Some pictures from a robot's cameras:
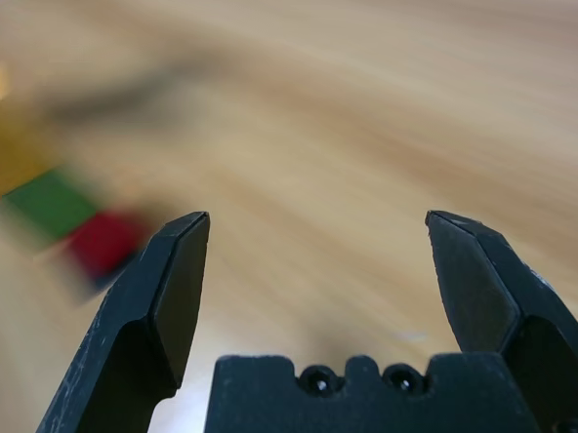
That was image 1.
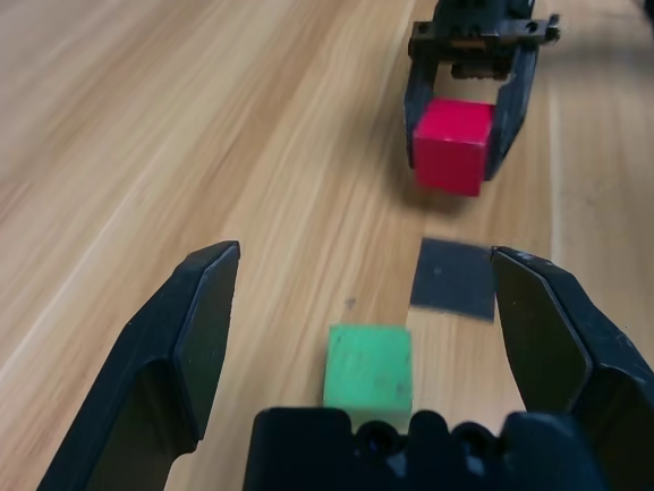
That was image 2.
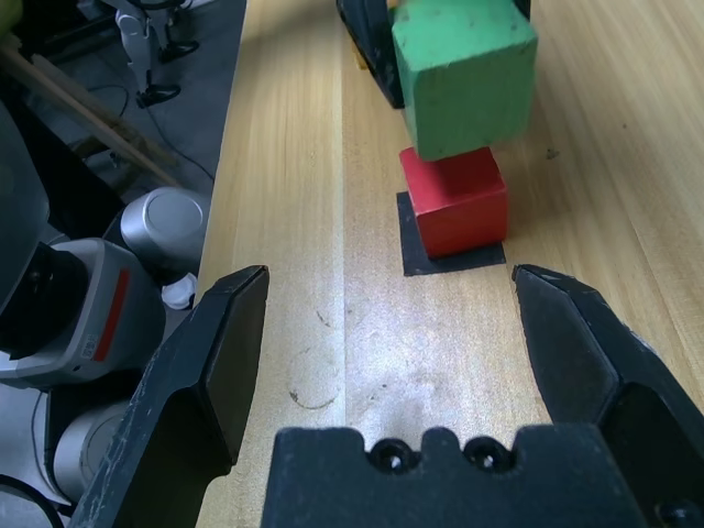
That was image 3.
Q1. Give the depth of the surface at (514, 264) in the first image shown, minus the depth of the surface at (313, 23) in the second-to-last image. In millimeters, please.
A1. -402 mm

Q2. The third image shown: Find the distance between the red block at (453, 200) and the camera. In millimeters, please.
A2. approx. 187 mm

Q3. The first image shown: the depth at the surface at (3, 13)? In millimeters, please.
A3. approx. 548 mm

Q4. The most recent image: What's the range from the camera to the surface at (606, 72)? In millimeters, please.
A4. approx. 247 mm

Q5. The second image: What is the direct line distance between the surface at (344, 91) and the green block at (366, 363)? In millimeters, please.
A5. approx. 278 mm

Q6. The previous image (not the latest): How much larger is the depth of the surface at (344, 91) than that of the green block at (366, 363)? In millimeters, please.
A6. approx. 199 mm

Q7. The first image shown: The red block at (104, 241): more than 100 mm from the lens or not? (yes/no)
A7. yes

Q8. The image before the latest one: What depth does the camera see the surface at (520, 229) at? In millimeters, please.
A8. approx. 288 mm

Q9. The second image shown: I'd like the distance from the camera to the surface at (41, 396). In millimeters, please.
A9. approx. 254 mm

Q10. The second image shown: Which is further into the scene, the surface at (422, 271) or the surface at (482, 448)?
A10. the surface at (422, 271)

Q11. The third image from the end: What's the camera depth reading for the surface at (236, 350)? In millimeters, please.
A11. approx. 191 mm

